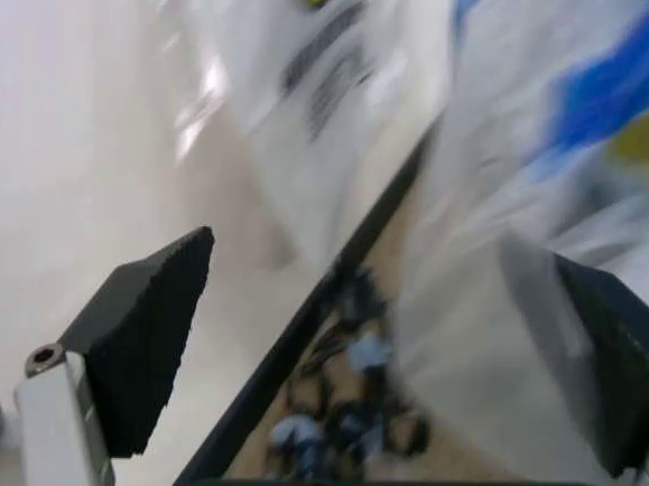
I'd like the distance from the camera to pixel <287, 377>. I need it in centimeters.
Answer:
The camera is 46 centimeters from pixel <287, 377>.
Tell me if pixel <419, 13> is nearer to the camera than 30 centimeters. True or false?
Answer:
False
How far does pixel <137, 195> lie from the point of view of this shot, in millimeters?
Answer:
I'd say 260 millimeters.
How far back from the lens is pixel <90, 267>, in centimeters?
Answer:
Its depth is about 25 centimeters.
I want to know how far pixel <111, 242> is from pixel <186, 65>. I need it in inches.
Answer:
Best guess: 4 inches.
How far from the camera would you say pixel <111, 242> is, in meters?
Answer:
Around 0.25 meters.
